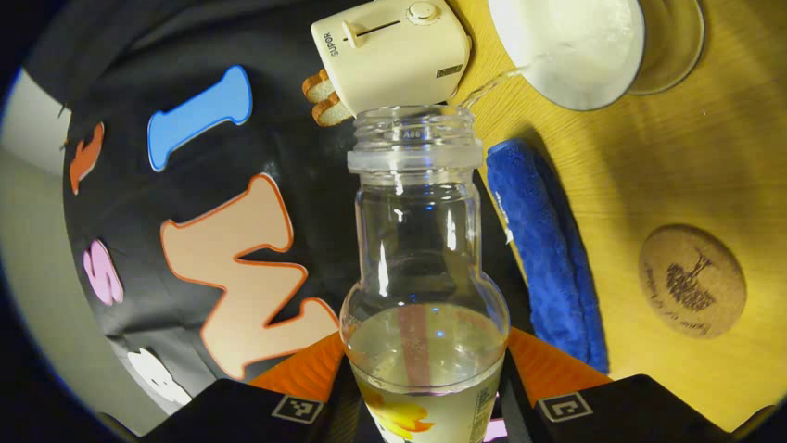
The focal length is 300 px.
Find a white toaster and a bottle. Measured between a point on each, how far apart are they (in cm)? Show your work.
White toaster: pixel (395, 42), depth ≈ 29.0 cm
Bottle: pixel (424, 315), depth ≈ 8.4 cm
Difference across the image ≈ 24.7 cm
Depth difference = 29.0 − 8.4 = 20.6 cm
Straight-line distance = √(difference across the image² + depth difference²) = √(24.7² + 20.6²) = 32.2 cm
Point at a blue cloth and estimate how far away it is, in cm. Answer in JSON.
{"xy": [523, 181], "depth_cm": 29.4}
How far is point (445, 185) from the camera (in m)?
0.084
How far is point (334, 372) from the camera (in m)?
0.088
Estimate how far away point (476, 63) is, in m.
0.357
